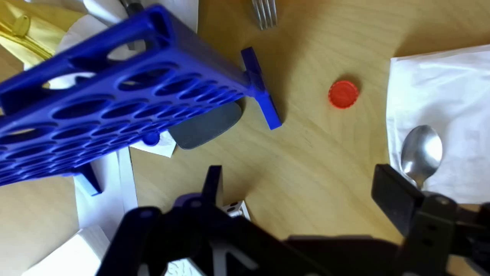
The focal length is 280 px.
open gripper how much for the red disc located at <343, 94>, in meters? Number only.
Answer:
0.032
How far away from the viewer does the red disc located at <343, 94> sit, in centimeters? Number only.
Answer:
32.0
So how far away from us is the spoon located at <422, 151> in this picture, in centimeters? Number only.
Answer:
29.5
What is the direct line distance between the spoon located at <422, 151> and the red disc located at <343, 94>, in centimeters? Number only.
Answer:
10.1
